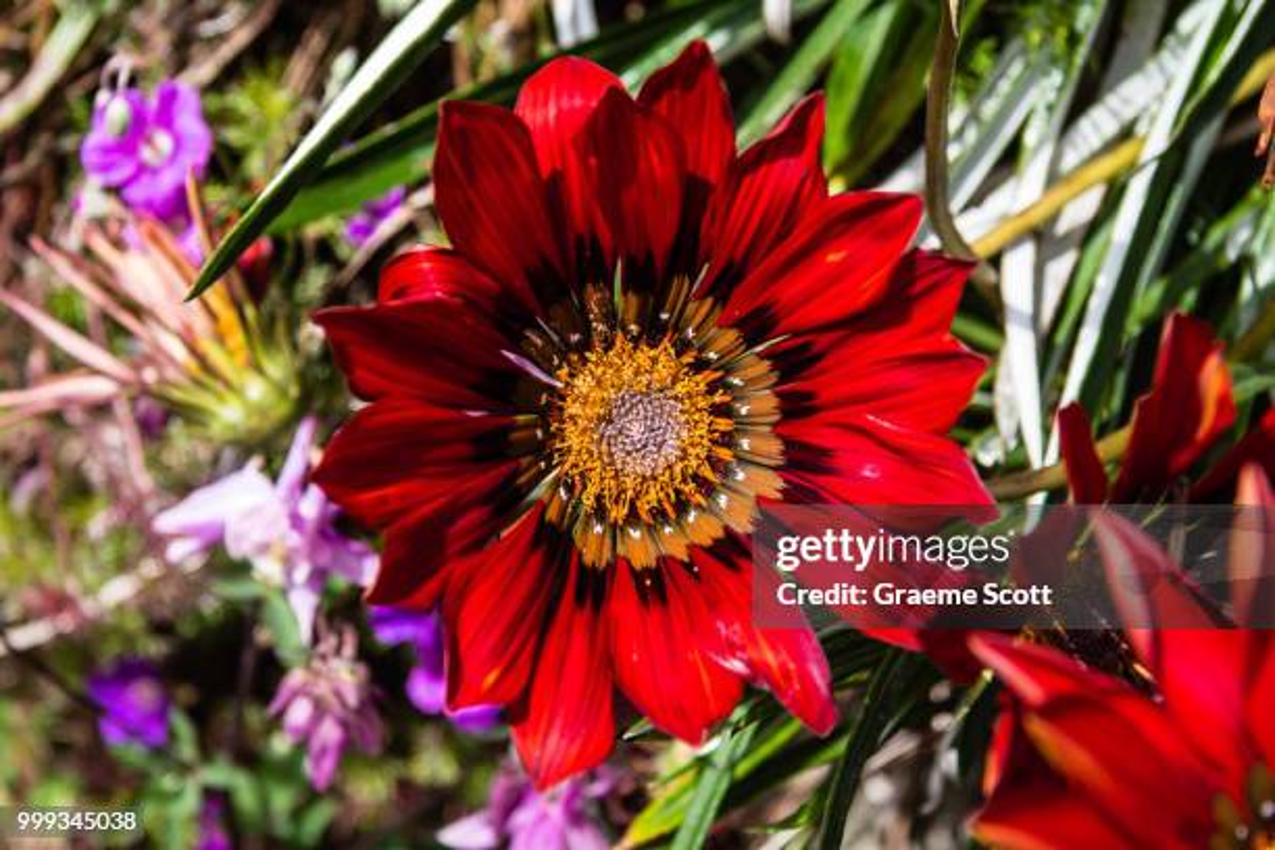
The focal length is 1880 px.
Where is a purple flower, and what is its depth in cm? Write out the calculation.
Pixel: (271, 530)
Edge pixels: (184, 498), (373, 567)
Size in pixels = √((373 - 184)² + (567 - 498)²) = 201 px
Physical size ≈ 2.7 cm
Depth = focal length · physical size / size in pixels = 1880 · 2.7 / 201 = 25.3 cm
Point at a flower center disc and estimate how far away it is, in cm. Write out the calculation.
Pixel: (636, 430)
Edge pixels: (623, 336), (642, 519)
Size in pixels = √((642 - 623)² + (519 - 336)²) = 184 px
Physical size ≈ 2.2 cm
Depth = focal length · physical size / size in pixels = 1880 · 2.2 / 184 = 22.5 cm
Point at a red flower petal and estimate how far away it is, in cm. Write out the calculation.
Pixel: (1180, 644)
Edge pixels: (1107, 515), (1242, 792)
Size in pixels = √((1242 - 1107)² + (792 - 515)²) = 308 px
Physical size ≈ 3.0 cm
Depth = focal length · physical size / size in pixels = 1880 · 3.0 / 308 = 18.3 cm
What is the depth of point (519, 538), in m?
0.217
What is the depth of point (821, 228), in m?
0.202
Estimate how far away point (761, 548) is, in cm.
22.0
